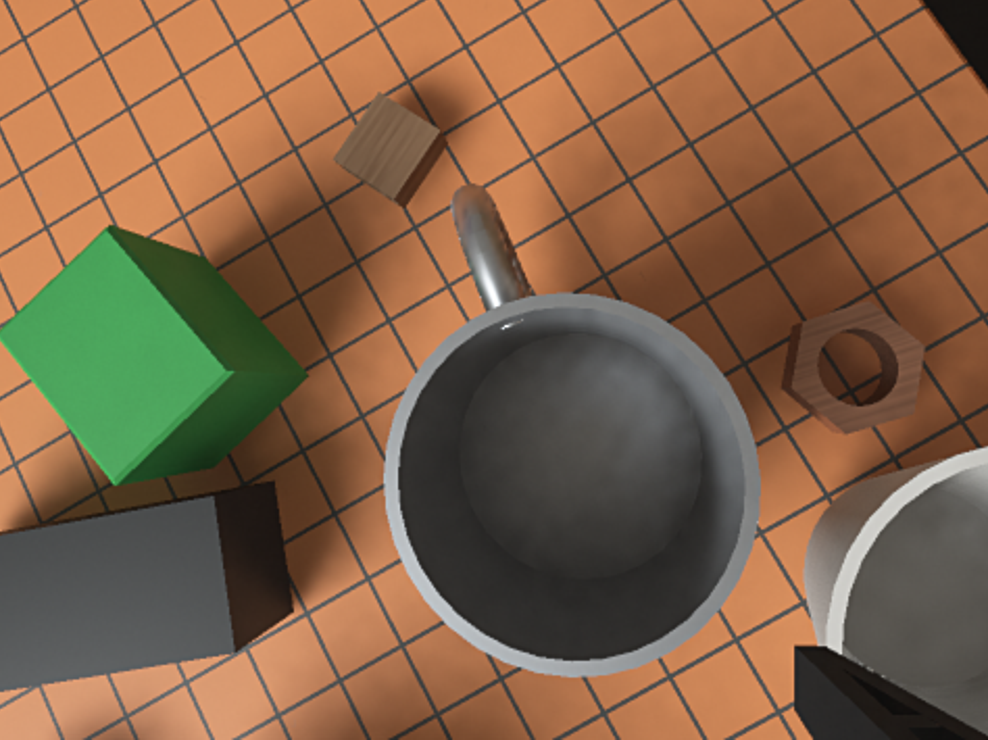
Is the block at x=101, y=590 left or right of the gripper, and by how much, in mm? Left 83 mm
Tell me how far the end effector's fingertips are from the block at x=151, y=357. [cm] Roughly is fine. Around 14 cm
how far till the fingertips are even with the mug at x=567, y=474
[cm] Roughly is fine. Around 16 cm
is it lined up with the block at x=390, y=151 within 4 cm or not No
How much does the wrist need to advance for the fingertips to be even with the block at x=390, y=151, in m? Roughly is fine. Around 0.17 m
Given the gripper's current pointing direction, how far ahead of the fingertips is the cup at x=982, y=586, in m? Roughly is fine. Around 0.14 m
